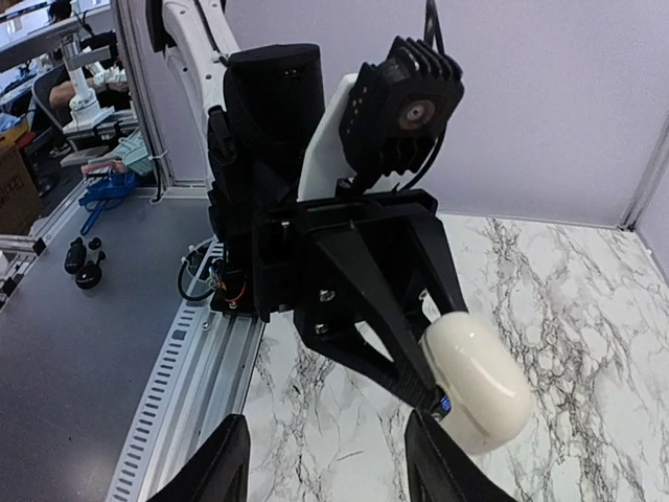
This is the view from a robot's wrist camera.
How far back from the lens is the point at [468, 143]? Tell me briefly. Answer: 58.0cm.
how far away is the point at [146, 137] from the camera in this shot
Tell me briefly. Answer: Looks like 62.2cm.
Calculate the distance from the point at [468, 143] to the point at [262, 128]. Answer in a sentence. Answer: I get 48.6cm.
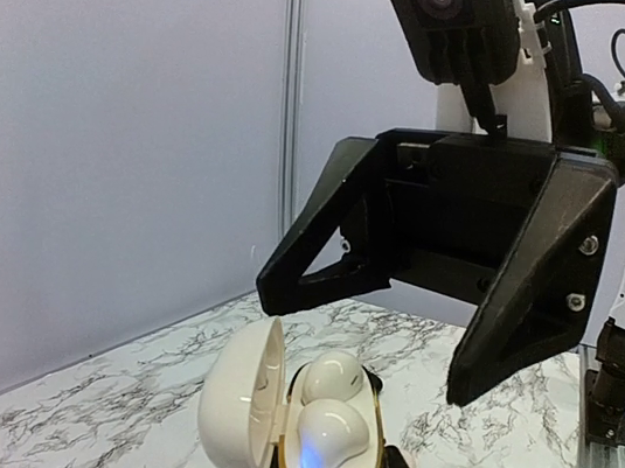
How far back from the lens is the point at [196, 97]? Tell me briefly. Answer: 73.0cm.
how far away is the point at [359, 223] from the camera in this shot
Tell me briefly. Answer: Looks like 16.0cm.
Calculate the distance from the point at [196, 97] to the point at [450, 76]. Answer in a sentence. Answer: I get 69.8cm.
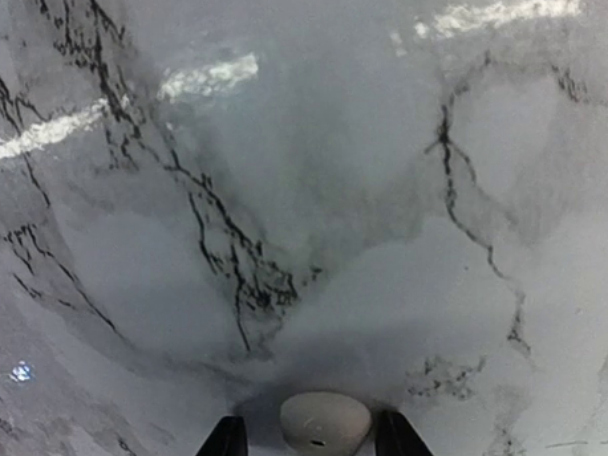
How far back from the lens is the point at [13, 167]? Tell me briefly. Answer: 7.0cm.
how far away is the point at [457, 220] from the camera in this shot
Tell me briefly. Answer: Looks like 7.1cm.
Calculate the distance from the point at [308, 257] to the point at [474, 351]. Answer in a sentence. Answer: I get 3.9cm.
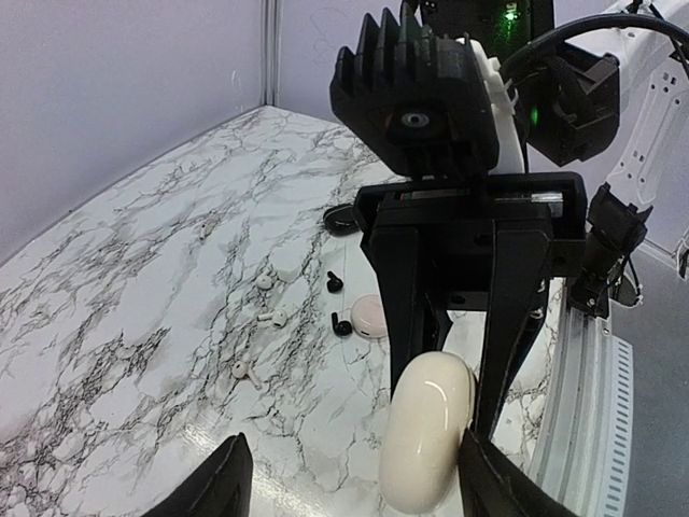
How far back from the lens is the point at [475, 83]? Tell me briefly. Answer: 7.1cm.
how far away is the point at [242, 395] from the camera in this shot
Tell me briefly. Answer: Looks like 30.8cm.
Calculate the distance from the point at [551, 75] to the point at [621, 341]. Answer in a sentence. Answer: I get 39.8cm.
